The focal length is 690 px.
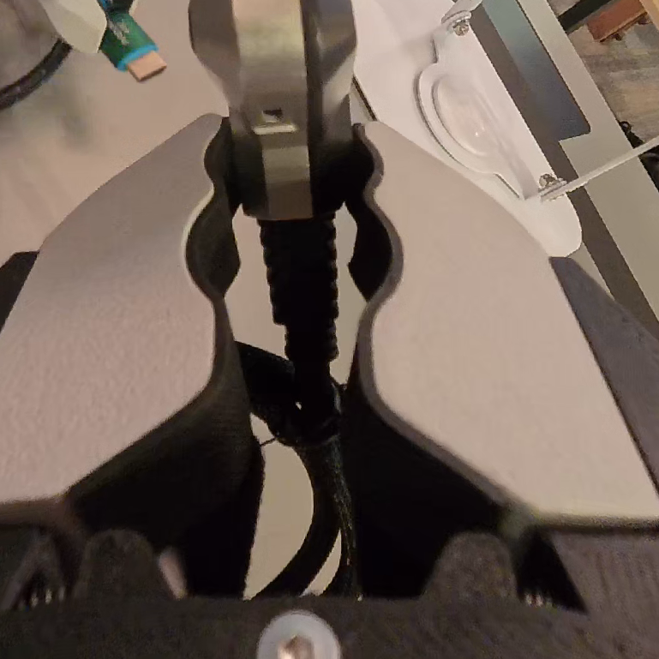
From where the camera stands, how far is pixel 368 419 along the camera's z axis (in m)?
0.076

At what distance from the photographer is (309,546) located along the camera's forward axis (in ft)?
0.524

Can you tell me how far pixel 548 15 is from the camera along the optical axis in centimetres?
63.1

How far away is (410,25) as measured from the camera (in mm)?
457

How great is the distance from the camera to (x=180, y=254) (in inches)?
3.57

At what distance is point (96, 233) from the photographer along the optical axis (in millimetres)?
93
